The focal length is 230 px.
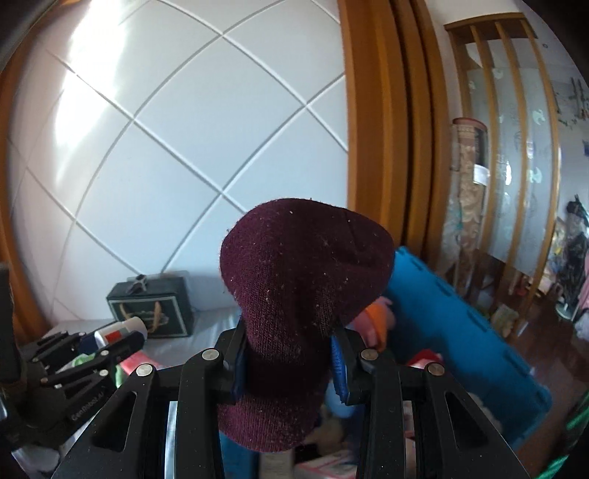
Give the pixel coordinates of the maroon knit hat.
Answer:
[295, 287]

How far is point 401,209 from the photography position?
752mm

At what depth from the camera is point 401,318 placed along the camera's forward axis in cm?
53.3

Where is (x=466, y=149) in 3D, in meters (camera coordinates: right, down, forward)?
(0.857, -0.496, 0.769)

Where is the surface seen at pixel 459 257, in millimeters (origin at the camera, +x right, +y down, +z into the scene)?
(859, 32, 918)

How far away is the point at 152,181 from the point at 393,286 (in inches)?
31.96

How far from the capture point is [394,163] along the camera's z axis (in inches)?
26.64

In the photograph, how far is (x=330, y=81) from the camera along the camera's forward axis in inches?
25.78

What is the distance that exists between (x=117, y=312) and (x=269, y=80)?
0.931m

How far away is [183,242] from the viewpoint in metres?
0.721

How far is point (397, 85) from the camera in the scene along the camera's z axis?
0.569 metres

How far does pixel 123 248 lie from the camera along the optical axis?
2.141 feet

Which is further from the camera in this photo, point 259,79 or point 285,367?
point 259,79

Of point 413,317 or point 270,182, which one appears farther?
point 270,182

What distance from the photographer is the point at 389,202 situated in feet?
2.392

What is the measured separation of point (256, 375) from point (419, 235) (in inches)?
36.86

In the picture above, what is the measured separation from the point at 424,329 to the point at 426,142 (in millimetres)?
683

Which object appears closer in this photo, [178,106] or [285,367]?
[285,367]
